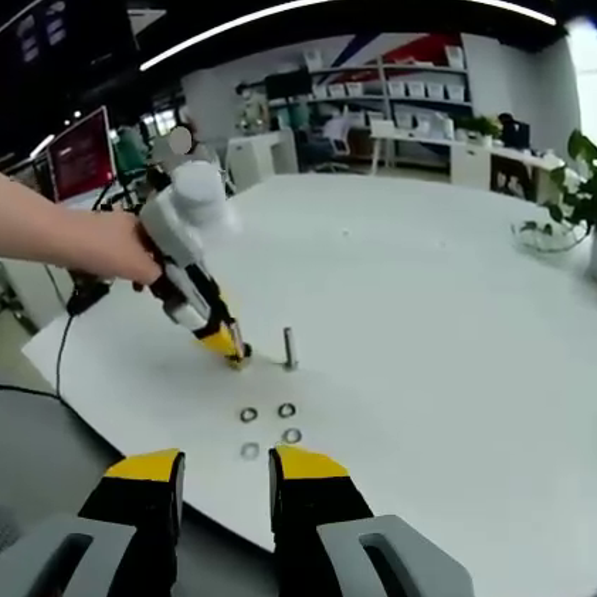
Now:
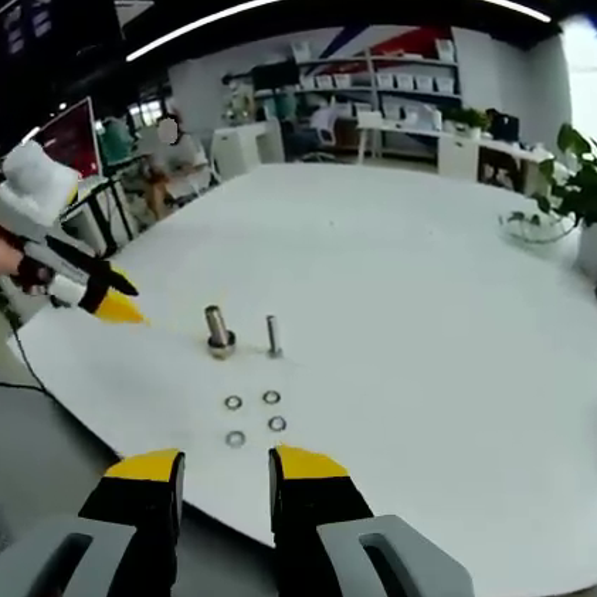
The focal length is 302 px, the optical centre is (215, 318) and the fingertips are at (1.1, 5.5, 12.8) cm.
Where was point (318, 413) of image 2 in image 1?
[332, 425]
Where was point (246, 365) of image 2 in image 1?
[262, 377]
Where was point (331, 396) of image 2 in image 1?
[345, 409]
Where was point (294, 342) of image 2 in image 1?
[310, 354]
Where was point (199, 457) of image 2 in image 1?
[211, 467]
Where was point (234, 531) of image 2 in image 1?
[238, 537]
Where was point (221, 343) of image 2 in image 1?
[237, 355]
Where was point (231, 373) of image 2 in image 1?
[247, 385]
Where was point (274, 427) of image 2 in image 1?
[289, 439]
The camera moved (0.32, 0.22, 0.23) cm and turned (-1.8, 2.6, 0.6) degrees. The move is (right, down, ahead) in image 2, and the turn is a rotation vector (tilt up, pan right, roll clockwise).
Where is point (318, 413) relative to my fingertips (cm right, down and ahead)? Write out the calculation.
Match in image 1: (332, 425)
Lens distortion: too large to triangulate
Depth ≈ 28.0 cm
Right of the camera ≈ 10.4 cm
Down from the camera ≈ 9.6 cm
Offset = (right, down, depth) - fingertips = (10.4, 9.6, 28.0) - (1.1, 5.5, 12.8) = (9.3, 4.1, 15.2) cm
Would closing now pinch that exact spot? no
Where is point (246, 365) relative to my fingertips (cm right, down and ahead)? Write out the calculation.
Match in image 1: (262, 377)
Lens distortion: small
With the camera's turn undone = (262, 377) rotated by (1.8, -2.6, -0.6) degrees = (248, 366)
Disparity in x = 248 - 246 = 2 px, too small to triangulate
Depth ≈ 35.3 cm
Right of the camera = (x - centre x) · depth / focal length = (246 - 215) · 35.3 / 302 = 3.6 cm
Down from the camera = (y - centre y) · depth / focal length = (365 - 318) · 35.3 / 302 = 5.5 cm
Offset = (right, down, depth) - fingertips = (3.6, 5.5, 35.3) - (1.1, 5.5, 12.8) = (2.5, 0.0, 22.5) cm
Would closing now pinch that exact spot? no
